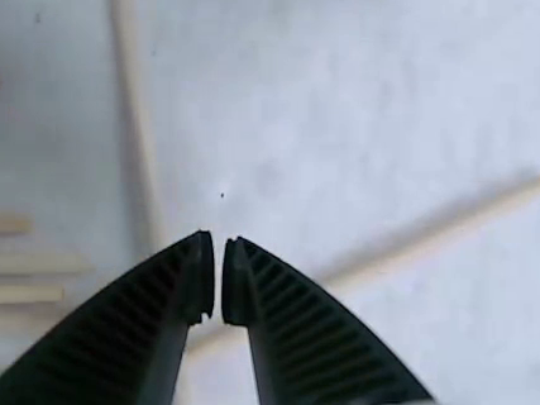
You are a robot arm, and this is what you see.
The spot at pixel (309,360) is how far from the camera? Reply in plain English. Looks like 3.6 inches.
The spot at pixel (224,166) is how far from the spot at pixel (71,84)? Reply in plain English. Somewhere around 1.8 inches.
From the camera, how far is the spot at pixel (84,208)? Reply in plain English. It's roughly 5.8 inches from the lens.
What's the spatial distance between the spot at pixel (309,360) and the spot at pixel (84,208)? Reply in plain English. Just about 3.2 inches.
